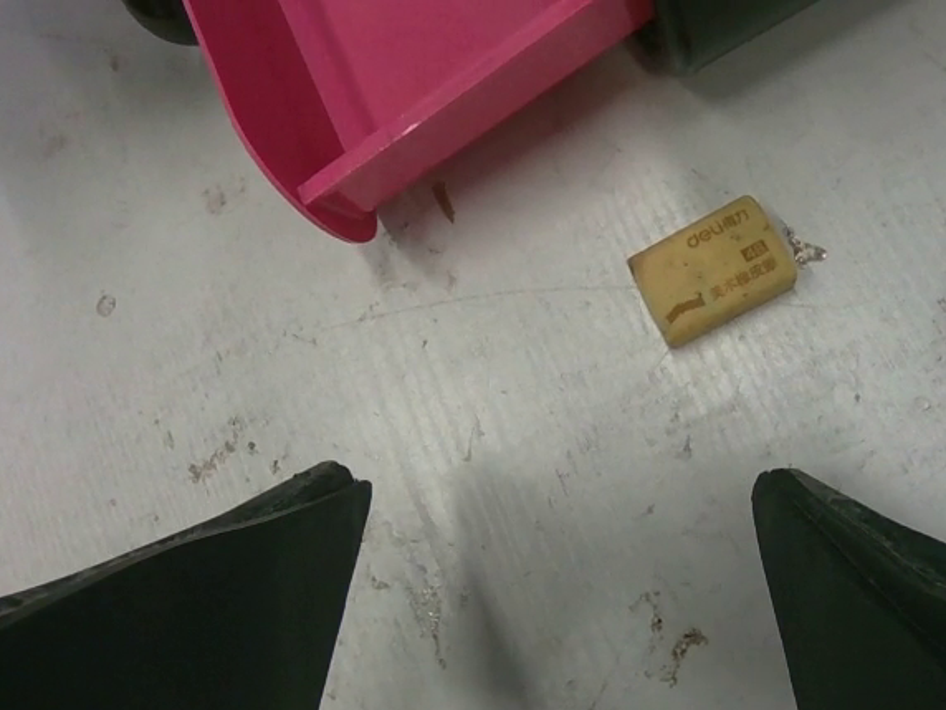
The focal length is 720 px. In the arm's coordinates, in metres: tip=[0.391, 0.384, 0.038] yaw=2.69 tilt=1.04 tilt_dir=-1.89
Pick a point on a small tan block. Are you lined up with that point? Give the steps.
Small tan block: pixel (718, 268)
Going straight down, the gripper lands at: (581, 486)
Offset right in the image: about 0.035 m
Offset up in the image: about 0.048 m
Image right, in the arm's axes = (cos(yaw), sin(yaw)) = (cos(2.69), sin(2.69)) = (-0.900, 0.436)
Image up, in the arm's axes = (-sin(yaw), cos(yaw)) = (-0.436, -0.900)
Move = offset right * image right + offset up * image up = 0.035 * (-0.900, 0.436) + 0.048 * (-0.436, -0.900) = (-0.052, -0.028) m
Target = tip + move = (0.391, 0.384) + (-0.052, -0.028) = (0.339, 0.356) m
Length of the move = sqrt((-0.052)^2 + (-0.028)^2) = 0.059 m
Lined up (within 0.02 m)? 0.059 >= 0.02, so no
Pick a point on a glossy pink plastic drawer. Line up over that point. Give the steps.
Glossy pink plastic drawer: pixel (367, 83)
Going straight down, the gripper lands at: (581, 486)
Offset right in the image: about -0.056 m
Offset up in the image: about 0.108 m
Image right, in the arm's axes = (cos(yaw), sin(yaw)) = (cos(2.69), sin(2.69)) = (-0.900, 0.436)
Image up, in the arm's axes = (-sin(yaw), cos(yaw)) = (-0.436, -0.900)
Move = offset right * image right + offset up * image up = -0.056 * (-0.900, 0.436) + 0.108 * (-0.436, -0.900) = (0.003, -0.122) m
Target = tip + move = (0.391, 0.384) + (0.003, -0.122) = (0.394, 0.262) m
Length of the move = sqrt(0.003^2 + (-0.122)^2) = 0.122 m
Already lined up (within 0.02 m)? 0.122 >= 0.02, so no
